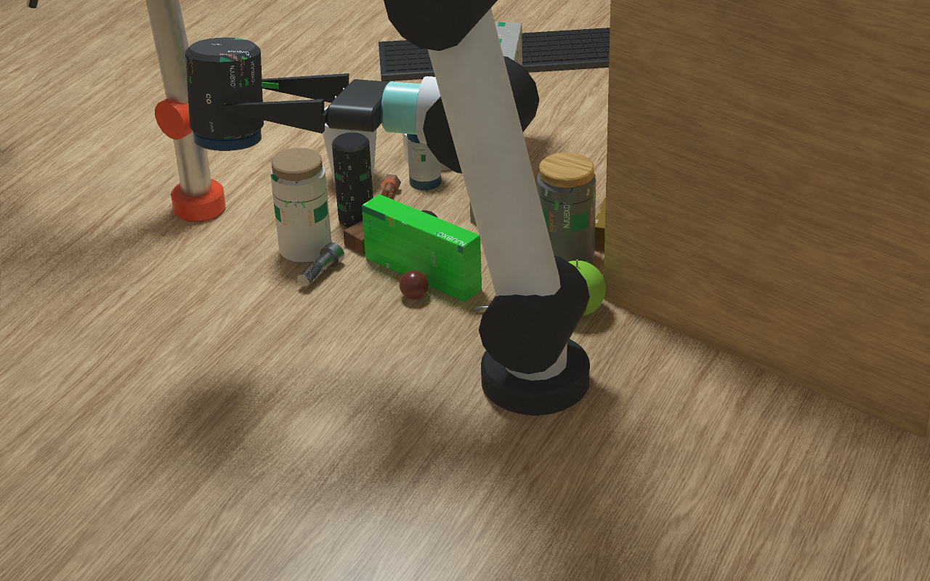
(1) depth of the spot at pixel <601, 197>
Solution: The photo places the spot at pixel <601, 197> at a depth of 2.34 m.
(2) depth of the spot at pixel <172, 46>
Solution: The photo places the spot at pixel <172, 46> at a depth of 2.17 m.
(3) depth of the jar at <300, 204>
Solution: The photo places the jar at <300, 204> at a depth of 2.15 m.
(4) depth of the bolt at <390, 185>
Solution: The photo places the bolt at <390, 185> at a depth of 2.35 m.
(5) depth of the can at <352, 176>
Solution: The photo places the can at <352, 176> at a depth of 2.23 m.
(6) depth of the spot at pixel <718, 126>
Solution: The photo places the spot at pixel <718, 126> at a depth of 1.85 m.
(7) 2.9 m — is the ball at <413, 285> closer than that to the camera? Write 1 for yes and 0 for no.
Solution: 1
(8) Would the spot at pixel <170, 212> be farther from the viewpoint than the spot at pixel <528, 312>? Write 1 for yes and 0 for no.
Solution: 1
